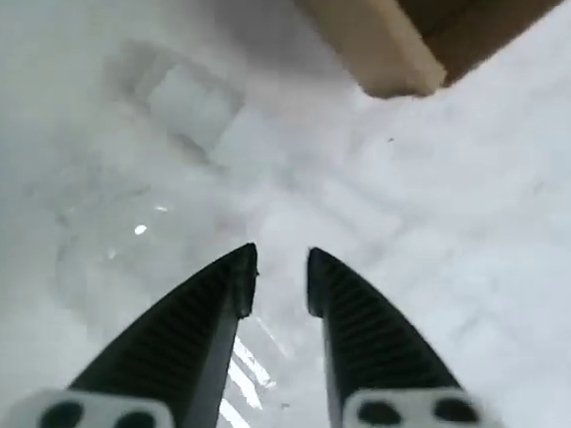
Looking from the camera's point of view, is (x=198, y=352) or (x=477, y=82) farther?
(x=477, y=82)

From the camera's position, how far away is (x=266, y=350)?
0.161 m

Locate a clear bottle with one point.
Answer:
(128, 223)

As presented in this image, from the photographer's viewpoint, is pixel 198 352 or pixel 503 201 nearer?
pixel 198 352

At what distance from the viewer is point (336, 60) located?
13.8cm

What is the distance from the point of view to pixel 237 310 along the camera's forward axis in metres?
0.124

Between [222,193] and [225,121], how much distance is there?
0.023 metres

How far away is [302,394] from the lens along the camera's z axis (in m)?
0.165

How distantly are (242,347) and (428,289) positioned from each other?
69 mm

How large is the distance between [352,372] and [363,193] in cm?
7.2

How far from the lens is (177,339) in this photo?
0.097 m

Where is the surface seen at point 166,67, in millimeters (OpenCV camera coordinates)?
(-35, -43, 132)

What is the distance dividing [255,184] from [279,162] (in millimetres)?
11

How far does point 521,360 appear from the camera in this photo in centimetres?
16.6

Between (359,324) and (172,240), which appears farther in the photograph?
(172,240)

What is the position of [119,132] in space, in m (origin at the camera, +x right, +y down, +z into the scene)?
(-0.051, -0.025, 0.138)

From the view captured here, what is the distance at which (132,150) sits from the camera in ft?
0.462

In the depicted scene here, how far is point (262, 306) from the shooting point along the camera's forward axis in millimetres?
157
